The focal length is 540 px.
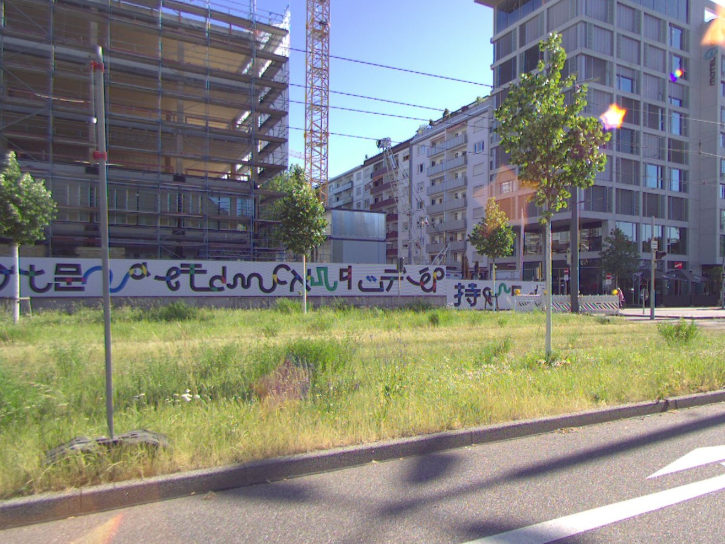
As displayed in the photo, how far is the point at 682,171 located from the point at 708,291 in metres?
15.2

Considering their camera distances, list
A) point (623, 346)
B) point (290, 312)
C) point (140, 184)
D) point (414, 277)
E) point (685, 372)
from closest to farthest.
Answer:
point (685, 372)
point (623, 346)
point (290, 312)
point (414, 277)
point (140, 184)

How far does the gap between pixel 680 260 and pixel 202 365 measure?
62.5 meters

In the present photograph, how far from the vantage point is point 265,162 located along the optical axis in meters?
42.4

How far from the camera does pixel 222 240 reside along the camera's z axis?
42.0 metres

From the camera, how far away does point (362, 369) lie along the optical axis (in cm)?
847

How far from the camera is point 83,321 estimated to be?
60.2 feet

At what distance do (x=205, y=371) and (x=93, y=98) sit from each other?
4432mm

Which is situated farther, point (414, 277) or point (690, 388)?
point (414, 277)

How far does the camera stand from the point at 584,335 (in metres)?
13.1

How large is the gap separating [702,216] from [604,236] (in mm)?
19282

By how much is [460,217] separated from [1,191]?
208 feet

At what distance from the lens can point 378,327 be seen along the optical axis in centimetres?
1688

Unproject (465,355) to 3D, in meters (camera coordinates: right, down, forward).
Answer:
(1.86, 1.44, 9.63)

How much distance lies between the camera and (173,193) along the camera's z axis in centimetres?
4074

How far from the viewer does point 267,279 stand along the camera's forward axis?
34090mm

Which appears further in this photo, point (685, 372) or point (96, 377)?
point (96, 377)

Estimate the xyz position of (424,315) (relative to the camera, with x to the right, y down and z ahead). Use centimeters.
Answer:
(214, 143, 1850)

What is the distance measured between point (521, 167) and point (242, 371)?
5663mm

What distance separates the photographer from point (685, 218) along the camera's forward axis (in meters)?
58.3

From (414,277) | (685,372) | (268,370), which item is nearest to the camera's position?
(685,372)

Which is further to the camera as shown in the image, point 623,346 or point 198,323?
point 198,323

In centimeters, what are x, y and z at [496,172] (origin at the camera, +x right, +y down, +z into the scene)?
(1586, -1127, 6302)
